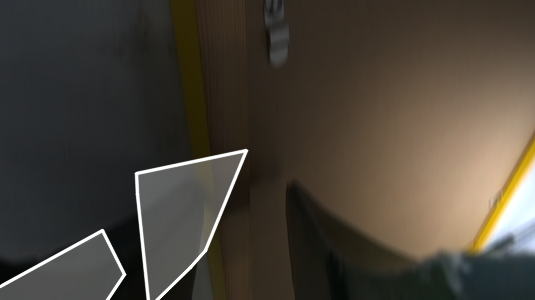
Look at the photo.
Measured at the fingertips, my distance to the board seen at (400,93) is 4 in.
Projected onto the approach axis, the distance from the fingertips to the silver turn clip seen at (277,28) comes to 1 in.
